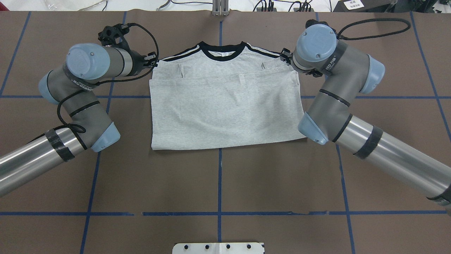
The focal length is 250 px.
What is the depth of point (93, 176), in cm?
79.1
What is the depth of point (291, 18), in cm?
103.0
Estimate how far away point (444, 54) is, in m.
0.980
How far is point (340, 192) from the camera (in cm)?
78.8
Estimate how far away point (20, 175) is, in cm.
51.5
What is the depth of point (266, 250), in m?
0.719
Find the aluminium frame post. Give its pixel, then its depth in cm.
(220, 7), 99.2 cm
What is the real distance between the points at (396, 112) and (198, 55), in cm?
76.0
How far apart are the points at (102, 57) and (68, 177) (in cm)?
47.0
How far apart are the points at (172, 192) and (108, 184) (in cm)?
20.9
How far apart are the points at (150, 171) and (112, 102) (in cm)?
30.0
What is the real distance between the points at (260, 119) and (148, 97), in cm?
40.9
